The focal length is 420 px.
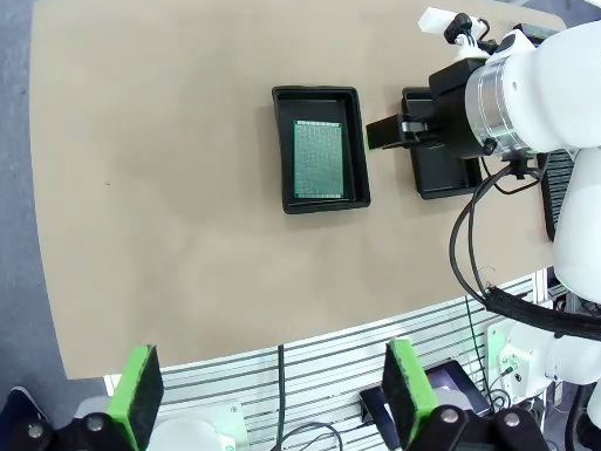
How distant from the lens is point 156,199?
57.3cm

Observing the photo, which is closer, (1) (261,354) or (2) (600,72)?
(2) (600,72)

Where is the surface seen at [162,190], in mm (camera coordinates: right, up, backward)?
(-196, 50, -575)

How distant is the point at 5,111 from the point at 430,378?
1.580m

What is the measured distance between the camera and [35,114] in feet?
1.695

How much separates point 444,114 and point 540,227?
0.571 metres

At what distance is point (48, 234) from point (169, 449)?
391mm

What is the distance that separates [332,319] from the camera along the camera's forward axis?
0.650 m

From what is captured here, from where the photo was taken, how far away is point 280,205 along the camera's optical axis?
0.628 metres

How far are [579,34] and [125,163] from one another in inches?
21.90

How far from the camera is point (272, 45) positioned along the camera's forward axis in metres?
0.628

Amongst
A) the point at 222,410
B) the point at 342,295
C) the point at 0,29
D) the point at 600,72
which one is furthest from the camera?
the point at 0,29

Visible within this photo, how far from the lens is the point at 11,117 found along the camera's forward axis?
48.34 inches

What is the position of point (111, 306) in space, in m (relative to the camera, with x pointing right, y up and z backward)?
(-0.267, -0.116, -0.551)

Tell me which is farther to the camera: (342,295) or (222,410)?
(222,410)

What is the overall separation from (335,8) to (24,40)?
1.273 m

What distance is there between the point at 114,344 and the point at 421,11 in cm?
78.9

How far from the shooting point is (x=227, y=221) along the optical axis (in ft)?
1.980

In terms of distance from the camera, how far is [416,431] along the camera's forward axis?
0.103 meters

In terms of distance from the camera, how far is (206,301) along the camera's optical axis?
0.593m

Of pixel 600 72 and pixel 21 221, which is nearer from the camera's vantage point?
pixel 600 72

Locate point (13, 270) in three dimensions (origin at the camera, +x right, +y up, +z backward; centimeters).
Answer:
(-100.3, -16.0, -123.4)

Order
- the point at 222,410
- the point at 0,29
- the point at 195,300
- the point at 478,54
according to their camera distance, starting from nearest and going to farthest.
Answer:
the point at 478,54
the point at 195,300
the point at 222,410
the point at 0,29
